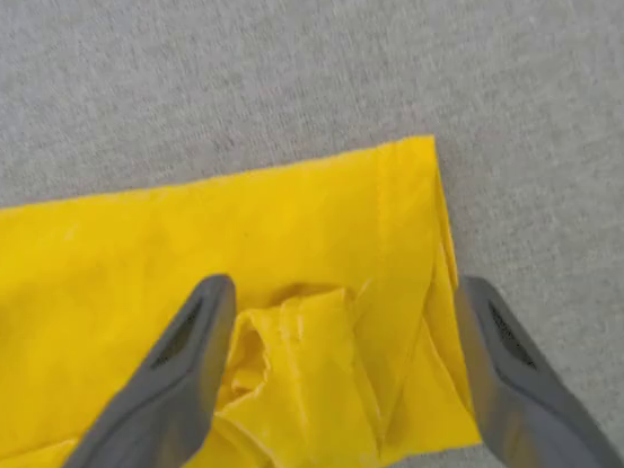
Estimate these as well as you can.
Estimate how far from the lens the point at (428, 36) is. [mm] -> 168 millimetres
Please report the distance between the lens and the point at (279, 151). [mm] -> 173 millimetres
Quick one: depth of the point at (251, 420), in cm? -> 14.1 centimetres
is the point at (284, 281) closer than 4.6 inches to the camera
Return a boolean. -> False
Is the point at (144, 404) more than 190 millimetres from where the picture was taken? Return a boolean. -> False
